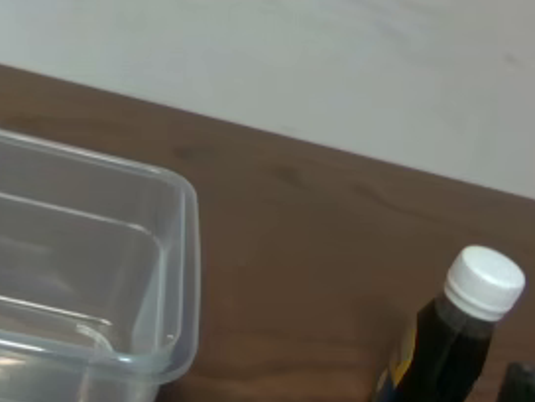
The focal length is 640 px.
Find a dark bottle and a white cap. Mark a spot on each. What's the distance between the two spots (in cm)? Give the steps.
Dark bottle: pixel (425, 383), depth ≈ 29.8 cm
White cap: pixel (486, 276), depth ≈ 27.8 cm
Offset in the image plane ≈ 5.6 cm
Depth offset = 29.8 - 27.8 = 2.0 cm
Distance = √(offset in the image plane² + depth offset²) = √(5.6² + 2.0²) = 5.9 cm
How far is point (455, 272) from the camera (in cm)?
28.9
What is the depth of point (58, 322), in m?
0.34
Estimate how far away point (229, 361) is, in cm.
35.2
